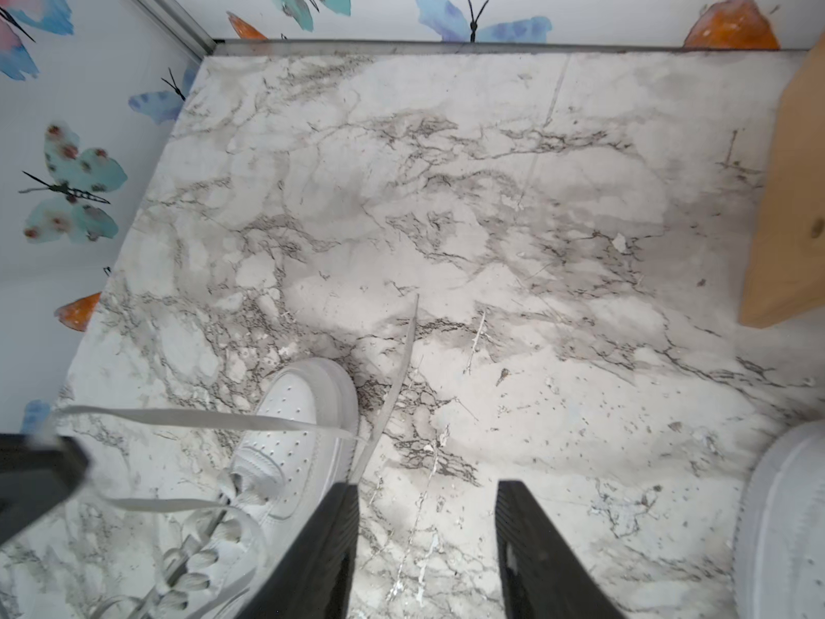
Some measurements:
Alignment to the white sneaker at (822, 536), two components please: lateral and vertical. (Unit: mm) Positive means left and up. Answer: [-174, -61]
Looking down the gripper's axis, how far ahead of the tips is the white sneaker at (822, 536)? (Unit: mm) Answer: 31
